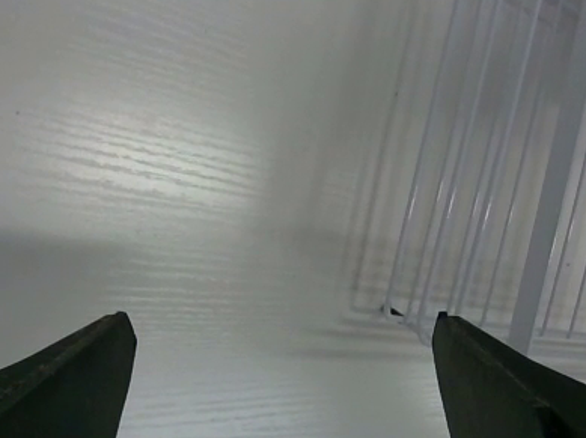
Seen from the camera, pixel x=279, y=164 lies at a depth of 280 mm.
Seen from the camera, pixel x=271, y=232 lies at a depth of 281 mm.
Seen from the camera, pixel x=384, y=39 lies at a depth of 304 mm.
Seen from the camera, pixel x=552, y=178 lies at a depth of 216 mm.
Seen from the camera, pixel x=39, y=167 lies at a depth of 225 mm.
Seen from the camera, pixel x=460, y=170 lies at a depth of 339 mm.
